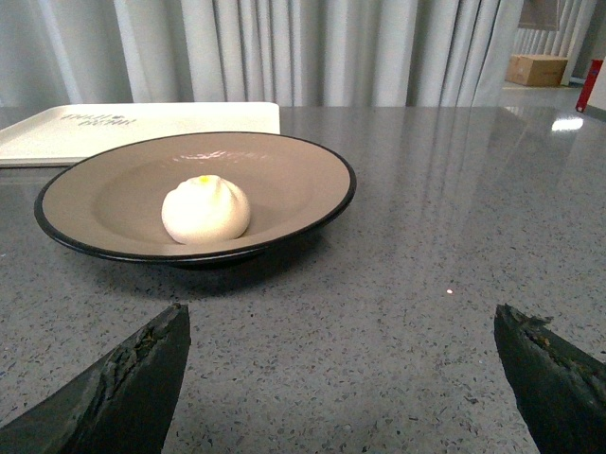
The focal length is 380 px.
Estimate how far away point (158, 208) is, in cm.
30.9
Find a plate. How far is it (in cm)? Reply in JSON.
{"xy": [99, 207], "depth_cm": 28.0}
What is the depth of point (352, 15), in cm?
63.3
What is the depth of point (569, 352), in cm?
7.9
